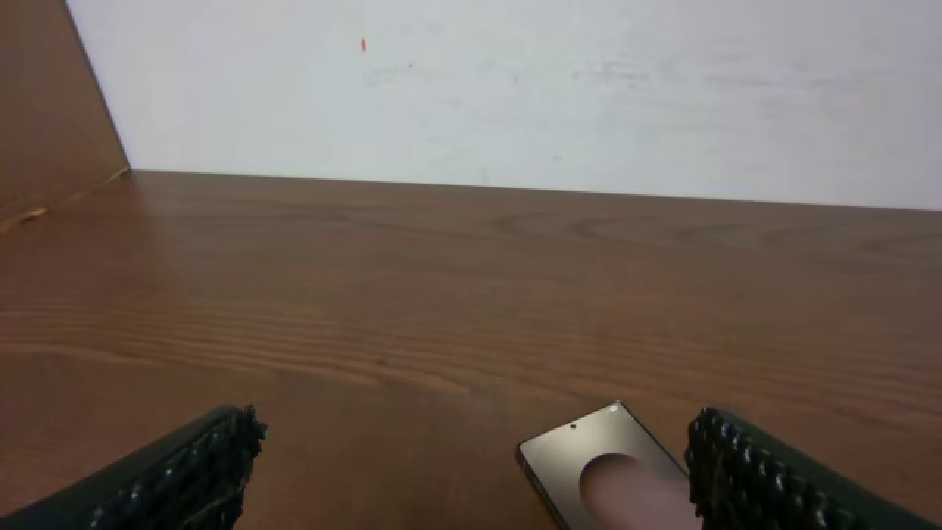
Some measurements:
Camera view: the phone located at column 610, row 480 left or right of the gripper?
right

Would a 20 centimetres advance of the TCP along its approach vector fall short of the phone located at column 610, row 480? Write 1 for yes and 0 for no.
0

Looking at this wrist-camera photo, should the end effector go up or down to be pointed right at the phone located at column 610, row 480?
down

